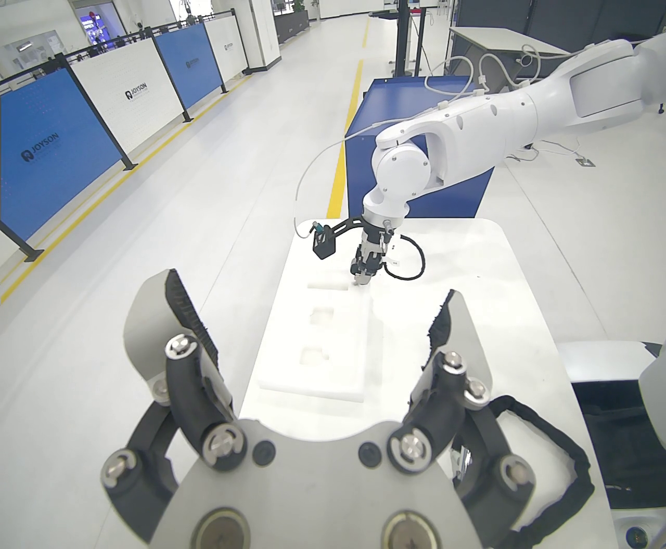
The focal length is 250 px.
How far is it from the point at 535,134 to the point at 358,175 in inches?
19.74

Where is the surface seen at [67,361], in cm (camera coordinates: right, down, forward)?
(-139.3, 45.5, 128.4)

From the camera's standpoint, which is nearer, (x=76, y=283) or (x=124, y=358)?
(x=124, y=358)

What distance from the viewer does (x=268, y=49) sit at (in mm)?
4917

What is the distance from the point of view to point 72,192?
90.60 inches

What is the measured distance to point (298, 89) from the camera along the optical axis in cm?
379.1

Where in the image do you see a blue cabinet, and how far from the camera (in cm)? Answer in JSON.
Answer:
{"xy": [451, 196], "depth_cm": 73.4}

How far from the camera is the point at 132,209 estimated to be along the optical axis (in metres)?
2.208

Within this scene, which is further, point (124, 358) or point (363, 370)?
point (124, 358)

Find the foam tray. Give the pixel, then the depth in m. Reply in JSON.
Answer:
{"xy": [313, 363], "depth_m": 0.477}

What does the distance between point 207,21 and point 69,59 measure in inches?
111.00

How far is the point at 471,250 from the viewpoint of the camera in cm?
64.9

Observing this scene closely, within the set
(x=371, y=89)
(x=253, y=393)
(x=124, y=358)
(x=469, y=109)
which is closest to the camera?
(x=469, y=109)

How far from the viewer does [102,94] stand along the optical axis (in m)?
2.445

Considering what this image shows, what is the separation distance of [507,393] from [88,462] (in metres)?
1.530

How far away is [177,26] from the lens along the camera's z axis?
130.23 inches

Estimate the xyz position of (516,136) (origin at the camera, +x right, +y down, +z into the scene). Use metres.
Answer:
(0.265, -0.191, 0.316)

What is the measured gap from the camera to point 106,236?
1.992m

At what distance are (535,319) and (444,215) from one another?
1.329 ft
